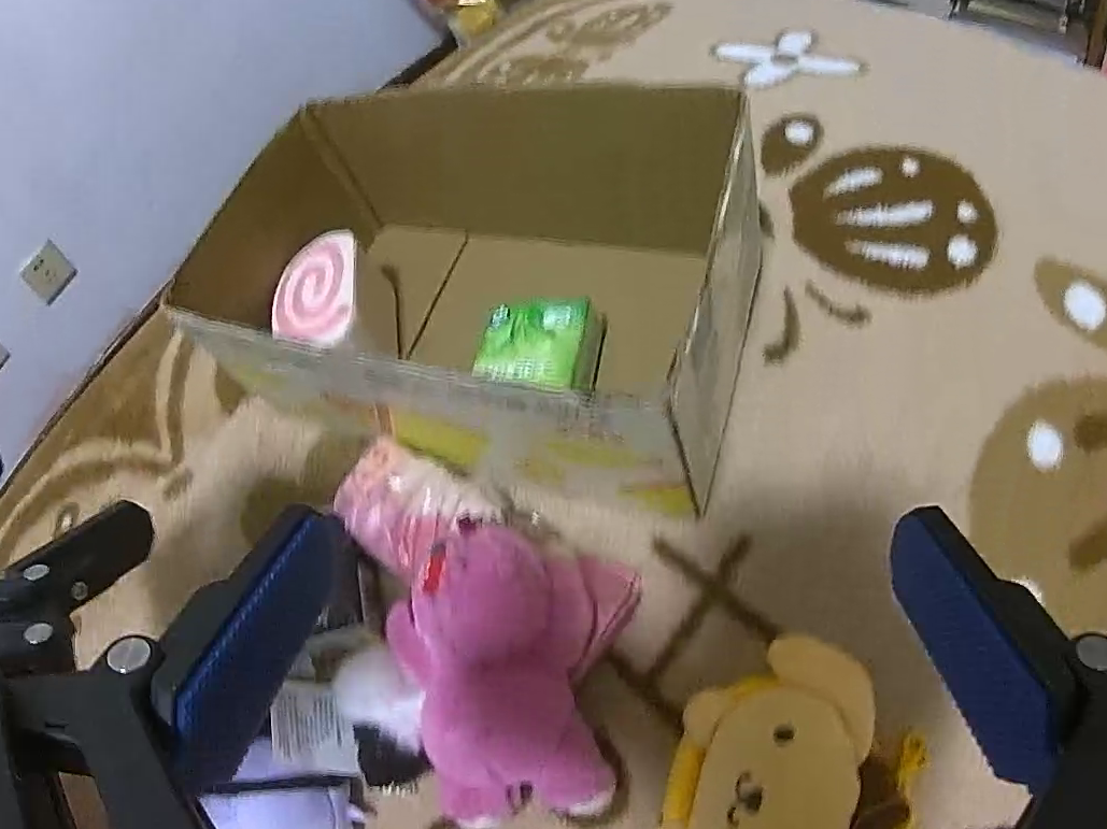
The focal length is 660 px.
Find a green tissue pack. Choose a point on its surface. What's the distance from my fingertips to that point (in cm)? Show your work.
Where the fingertips would meet: at (619, 503), depth: about 12.9 cm
Green tissue pack: at (536, 340), depth: about 29.7 cm
Forward = object depth - fingertip depth = 29.7 - 12.9 = 16.8 cm
Right of the fingertips: about -3.6 cm
Down from the fingertips: about -2.8 cm
Distance = sqrt(forward^2 + right^2 + down^2) = sqrt(16.8^2 + (-3.6)^2 + (-2.8)^2) = 17.4 cm
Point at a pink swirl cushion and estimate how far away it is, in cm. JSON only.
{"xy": [317, 297], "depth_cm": 31.0}
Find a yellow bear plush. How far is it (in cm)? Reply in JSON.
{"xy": [772, 770], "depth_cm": 16.9}
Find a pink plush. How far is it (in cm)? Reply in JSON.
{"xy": [498, 673], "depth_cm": 19.7}
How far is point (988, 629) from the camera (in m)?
0.071
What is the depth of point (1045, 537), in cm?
22.4
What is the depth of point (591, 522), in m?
0.277
